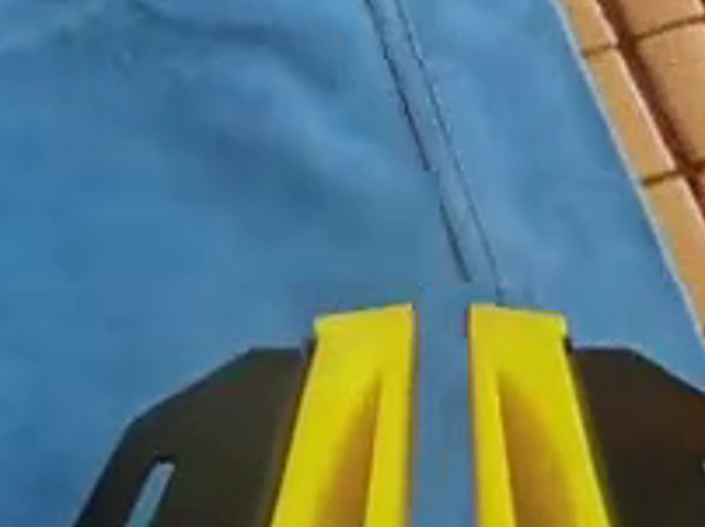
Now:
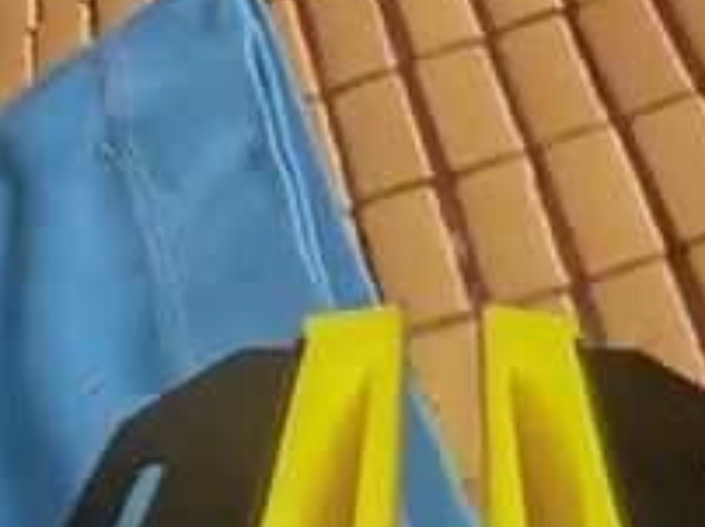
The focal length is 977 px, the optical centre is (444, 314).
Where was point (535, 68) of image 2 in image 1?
out of view
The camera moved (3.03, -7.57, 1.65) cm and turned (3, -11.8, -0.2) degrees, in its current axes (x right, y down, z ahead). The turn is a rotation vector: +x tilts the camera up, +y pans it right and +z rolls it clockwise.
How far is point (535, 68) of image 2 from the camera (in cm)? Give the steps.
Match in image 1: out of view, so can't triangulate
Depth ≈ 25.0 cm
